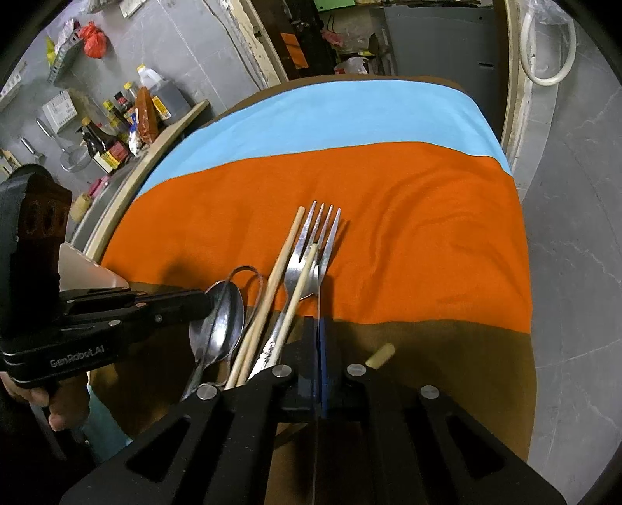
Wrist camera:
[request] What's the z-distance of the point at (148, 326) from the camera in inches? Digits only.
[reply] 4.1
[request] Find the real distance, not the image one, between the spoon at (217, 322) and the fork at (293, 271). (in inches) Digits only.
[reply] 2.4
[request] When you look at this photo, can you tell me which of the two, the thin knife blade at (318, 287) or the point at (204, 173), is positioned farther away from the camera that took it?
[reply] point at (204, 173)
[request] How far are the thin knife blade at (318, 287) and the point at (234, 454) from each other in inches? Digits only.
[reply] 4.4
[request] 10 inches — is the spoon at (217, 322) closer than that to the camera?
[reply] yes
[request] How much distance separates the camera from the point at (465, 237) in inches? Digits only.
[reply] 5.3
